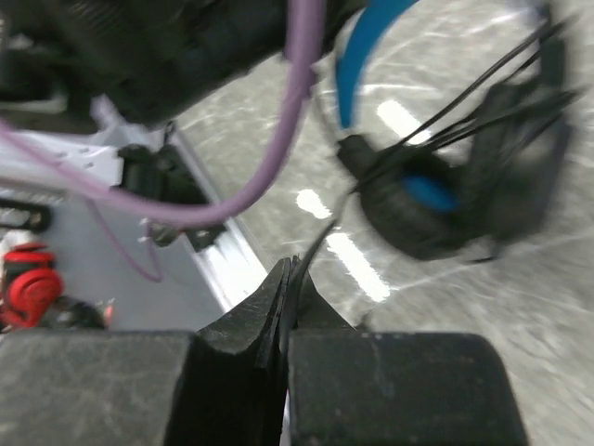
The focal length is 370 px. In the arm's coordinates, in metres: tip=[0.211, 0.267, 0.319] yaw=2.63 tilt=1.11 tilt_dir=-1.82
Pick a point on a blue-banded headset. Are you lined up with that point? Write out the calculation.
Blue-banded headset: pixel (428, 206)
Going straight down, the gripper lands at: (425, 279)
Gap right in the picture ≈ 0.033 m
Gap up in the picture ≈ 0.050 m
Picture right, in the arm's axes = (cos(yaw), sin(yaw)) = (cos(2.63), sin(2.63)) = (-0.872, 0.490)
Picture up, in the arm's axes = (-sin(yaw), cos(yaw)) = (-0.490, -0.872)
Move = gap right × picture right + gap up × picture up = 0.033 × (-0.872, 0.490) + 0.050 × (-0.490, -0.872) = (-0.053, -0.027) m
New position = tip + move = (0.211, 0.267) + (-0.053, -0.027) = (0.158, 0.240) m
Length of the move = √((-0.053)² + (-0.027)²) = 0.059 m
Lined up (within 0.02 m)? 0.059 ≥ 0.02, so no
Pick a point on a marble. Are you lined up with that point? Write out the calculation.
Marble: pixel (529, 301)
Going straight down, the gripper lands at: (425, 279)
Gap right in the picture ≈ 0.101 m
Gap up in the picture ≈ -0.023 m
Picture right, in the arm's axes = (cos(yaw), sin(yaw)) = (cos(2.63), sin(2.63)) = (-0.872, 0.490)
Picture up, in the arm's axes = (-sin(yaw), cos(yaw)) = (-0.490, -0.872)
Move = gap right × picture right + gap up × picture up = 0.101 × (-0.872, 0.490) + (-0.023) × (-0.490, -0.872) = (-0.077, 0.070) m
New position = tip + move = (0.211, 0.267) + (-0.077, 0.070) = (0.134, 0.337) m
Length of the move = √((-0.077)² + 0.070²) = 0.104 m
Lined up (within 0.02 m)? 0.104 ≥ 0.02, so no
